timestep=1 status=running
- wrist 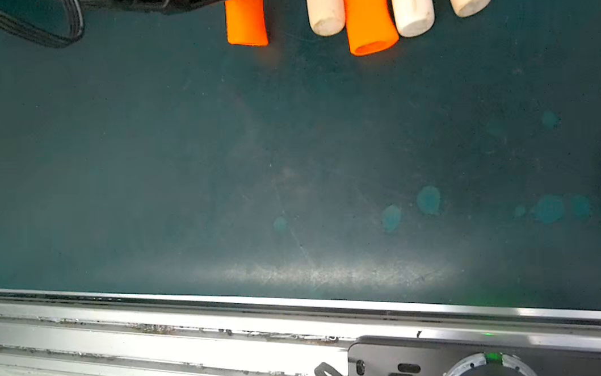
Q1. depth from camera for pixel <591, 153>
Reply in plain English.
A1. The distance from the camera to pixel <591, 153> is 22.3 centimetres.

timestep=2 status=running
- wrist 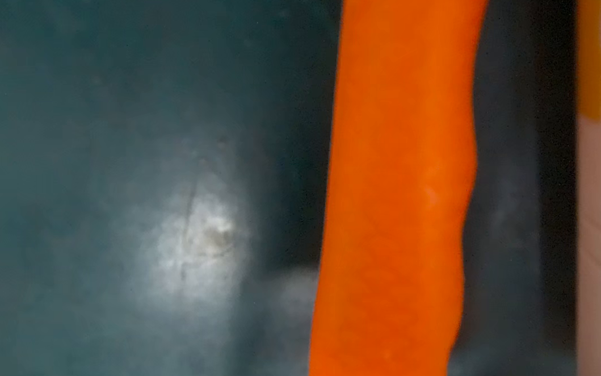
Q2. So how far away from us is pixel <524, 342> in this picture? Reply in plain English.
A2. Pixel <524, 342> has a depth from the camera of 8.0 centimetres.

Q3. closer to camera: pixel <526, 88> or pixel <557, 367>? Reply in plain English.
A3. Comparing how far pixel <526, 88> and pixel <557, 367> are from the camera, the nearer is pixel <526, 88>.

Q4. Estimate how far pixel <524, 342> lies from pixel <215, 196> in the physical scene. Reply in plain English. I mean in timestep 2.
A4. The Euclidean distance from pixel <215, 196> to pixel <524, 342> measures 7.4 centimetres.

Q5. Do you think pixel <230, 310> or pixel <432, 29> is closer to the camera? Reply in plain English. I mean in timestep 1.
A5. Between pixel <230, 310> and pixel <432, 29>, the lens is nearest to pixel <432, 29>.

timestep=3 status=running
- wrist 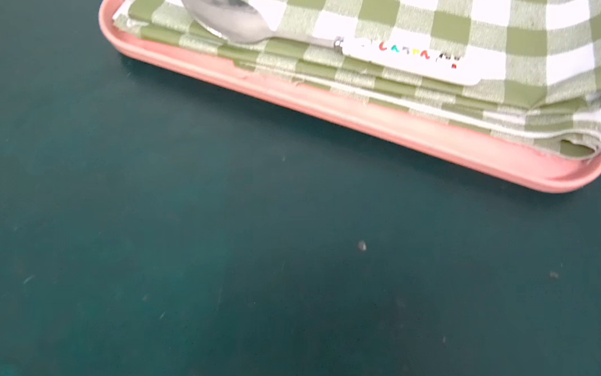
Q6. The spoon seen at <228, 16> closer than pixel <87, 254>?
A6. No.

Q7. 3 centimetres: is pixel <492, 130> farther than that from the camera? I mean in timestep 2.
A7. Yes.

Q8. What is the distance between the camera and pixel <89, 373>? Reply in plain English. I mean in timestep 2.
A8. The distance between the lens and pixel <89, 373> is 9.8 centimetres.

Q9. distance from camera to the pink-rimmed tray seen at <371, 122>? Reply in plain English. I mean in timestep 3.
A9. The pink-rimmed tray seen at <371, 122> sits 22.4 centimetres from the camera.

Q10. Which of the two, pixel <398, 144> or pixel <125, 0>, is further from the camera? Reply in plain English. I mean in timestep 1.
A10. As for pixel <398, 144> and pixel <125, 0>, the farther away is pixel <398, 144>.

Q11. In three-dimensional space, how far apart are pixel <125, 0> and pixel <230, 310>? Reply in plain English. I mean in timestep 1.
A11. From pixel <125, 0> to pixel <230, 310> it is 20.5 centimetres.

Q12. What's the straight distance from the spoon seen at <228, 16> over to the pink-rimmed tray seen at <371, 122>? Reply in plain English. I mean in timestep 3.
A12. Taking depth into account, the spoon seen at <228, 16> and the pink-rimmed tray seen at <371, 122> are 10.7 centimetres apart.

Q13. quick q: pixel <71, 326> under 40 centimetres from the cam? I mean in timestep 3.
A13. Yes.

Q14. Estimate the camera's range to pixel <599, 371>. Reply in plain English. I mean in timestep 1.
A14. The distance between the lens and pixel <599, 371> is 20.6 centimetres.

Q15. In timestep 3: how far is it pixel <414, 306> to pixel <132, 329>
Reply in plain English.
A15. Pixel <414, 306> and pixel <132, 329> sit about 13.1 centimetres from each other.

